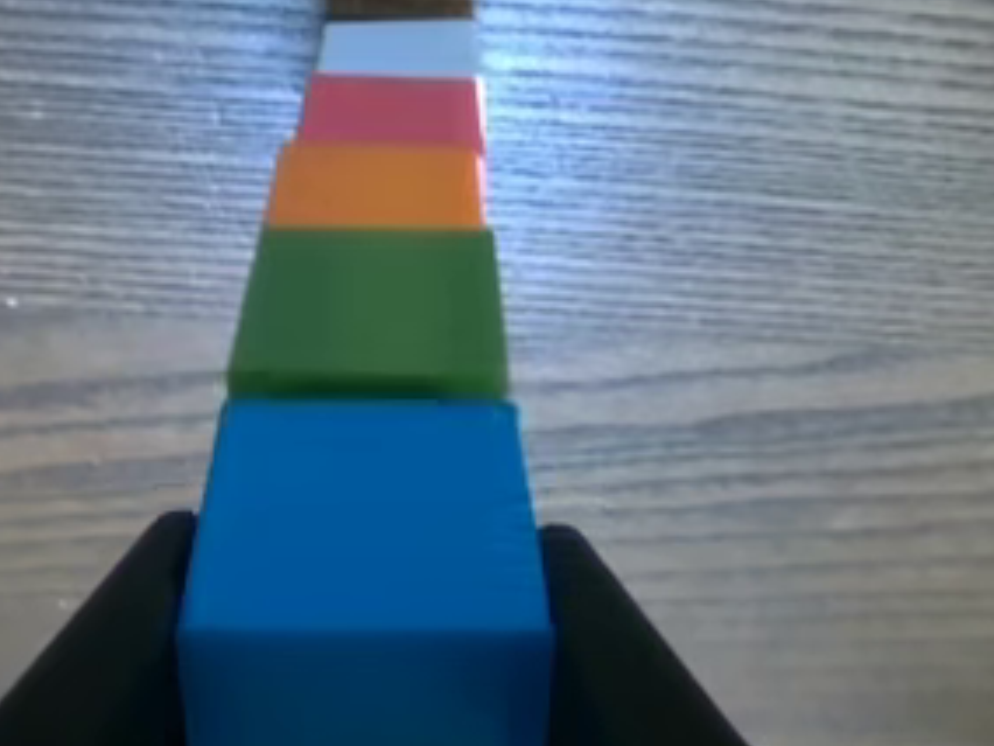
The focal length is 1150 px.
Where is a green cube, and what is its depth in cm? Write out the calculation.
Position in the image: (369, 306)
Opposite edges: (243, 313), (502, 313)
Size in pixels = 502 − 243 = 259 px
Actual size ≈ 2.4 cm
Depth = focal length × actual size / size in pixels = 1150 × 2.4 / 259 = 10.7 cm
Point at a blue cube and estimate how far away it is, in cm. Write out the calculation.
Position in the image: (362, 614)
Opposite edges: (180, 623), (547, 623)
Size in pixels = 547 − 180 = 367 px
Actual size ≈ 2.4 cm
Depth = focal length × actual size / size in pixels = 1150 × 2.4 / 367 = 7.5 cm
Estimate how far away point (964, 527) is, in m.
0.245
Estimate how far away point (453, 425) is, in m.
0.094
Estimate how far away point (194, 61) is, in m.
0.198
